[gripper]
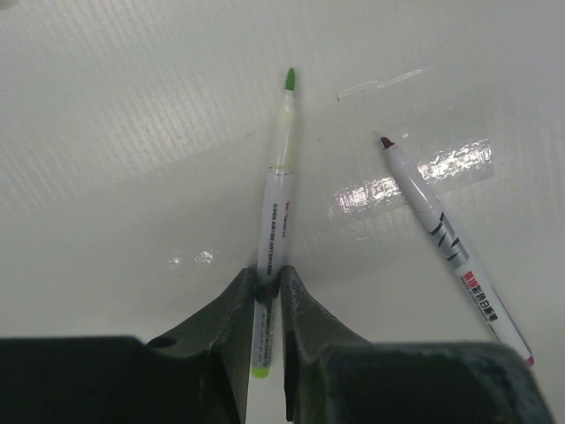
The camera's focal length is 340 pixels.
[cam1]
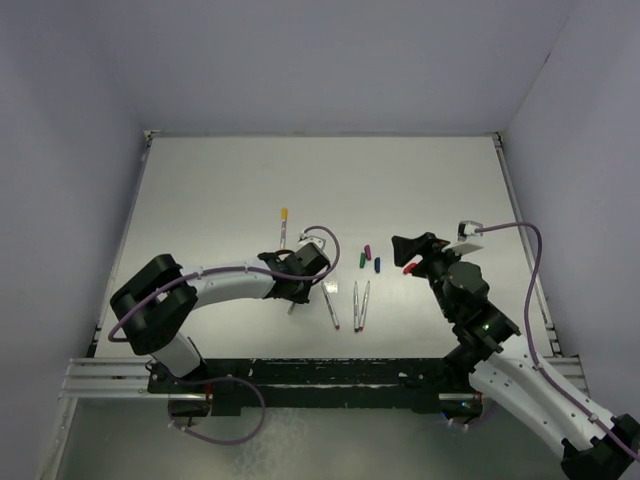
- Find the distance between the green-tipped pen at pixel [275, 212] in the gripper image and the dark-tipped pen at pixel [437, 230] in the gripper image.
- Roughly 2.5 inches
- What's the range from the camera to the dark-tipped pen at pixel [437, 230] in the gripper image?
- Roughly 5.3 inches
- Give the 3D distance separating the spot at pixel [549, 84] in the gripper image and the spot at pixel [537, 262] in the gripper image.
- Roughly 2.9 inches
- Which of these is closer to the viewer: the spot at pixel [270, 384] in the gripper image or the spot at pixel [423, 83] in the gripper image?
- The spot at pixel [423, 83] in the gripper image
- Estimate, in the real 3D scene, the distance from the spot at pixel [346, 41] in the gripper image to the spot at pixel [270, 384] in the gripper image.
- Roughly 6.2 inches
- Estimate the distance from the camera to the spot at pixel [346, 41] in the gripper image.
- Roughly 4.5 inches
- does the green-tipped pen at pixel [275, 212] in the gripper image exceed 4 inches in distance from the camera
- Yes
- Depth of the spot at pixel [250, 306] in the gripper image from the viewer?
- Roughly 4.4 inches
